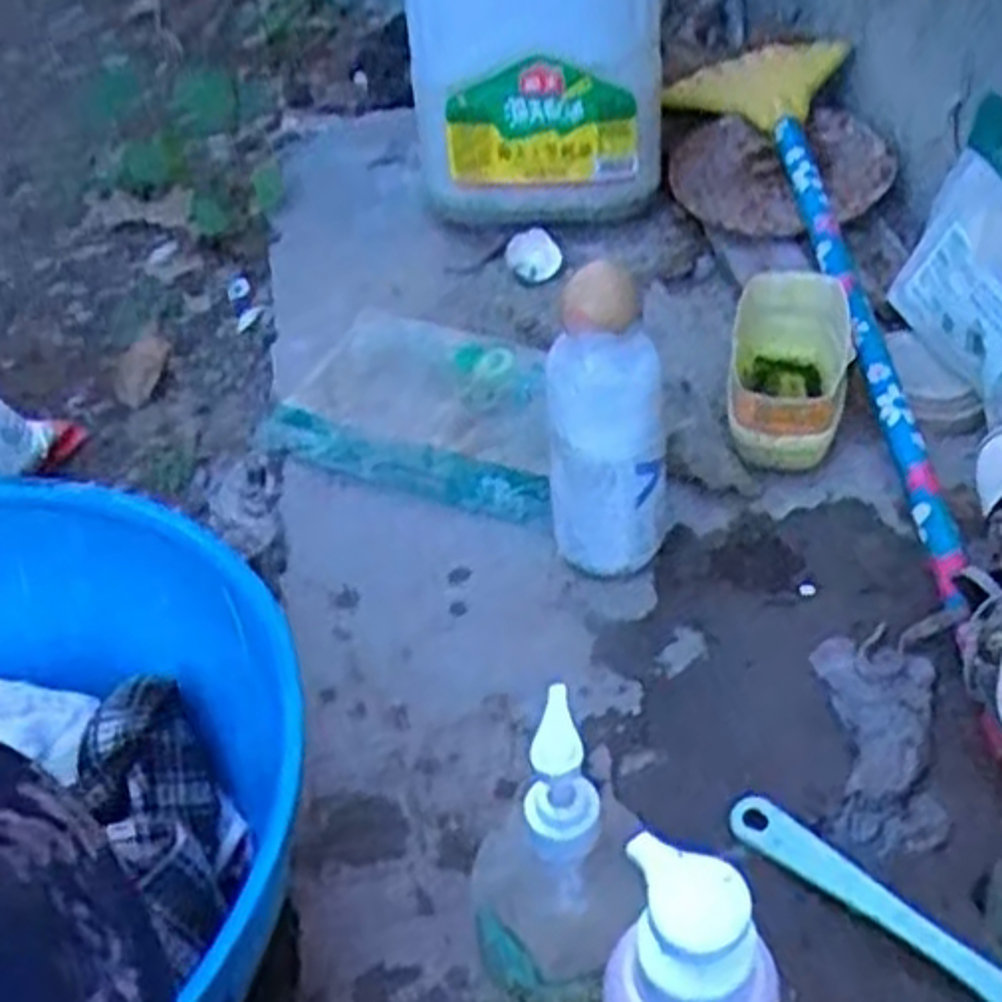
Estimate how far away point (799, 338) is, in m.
0.818
